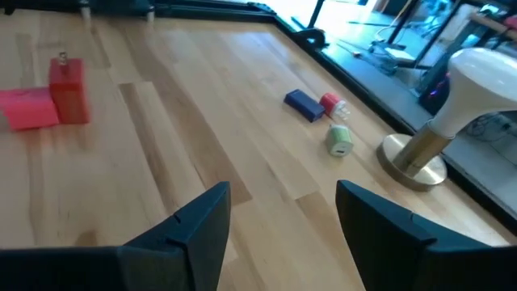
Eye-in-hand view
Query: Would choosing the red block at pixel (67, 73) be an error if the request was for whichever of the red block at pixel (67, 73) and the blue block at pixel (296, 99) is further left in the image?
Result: no
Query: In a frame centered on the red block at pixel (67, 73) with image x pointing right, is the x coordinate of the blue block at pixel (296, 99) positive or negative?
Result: positive
